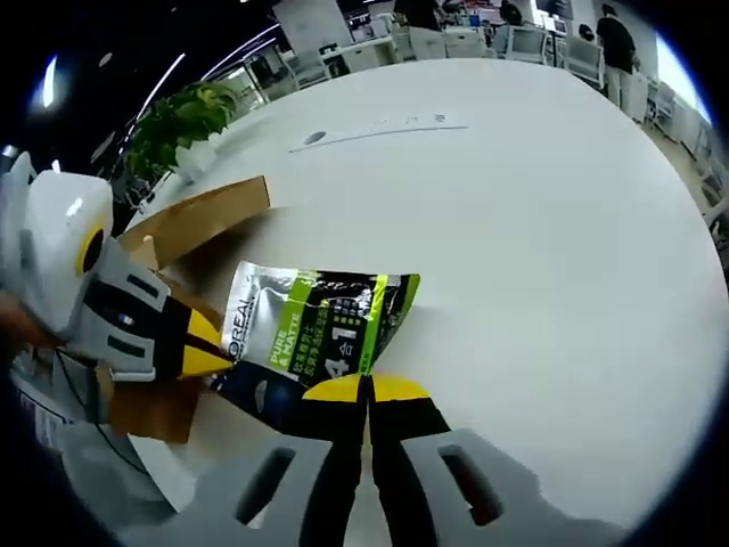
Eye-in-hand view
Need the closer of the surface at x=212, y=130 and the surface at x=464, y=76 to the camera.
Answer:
surface at x=464, y=76
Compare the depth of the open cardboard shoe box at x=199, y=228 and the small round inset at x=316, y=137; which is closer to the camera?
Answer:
open cardboard shoe box
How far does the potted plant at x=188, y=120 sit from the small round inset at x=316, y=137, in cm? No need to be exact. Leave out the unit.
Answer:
39
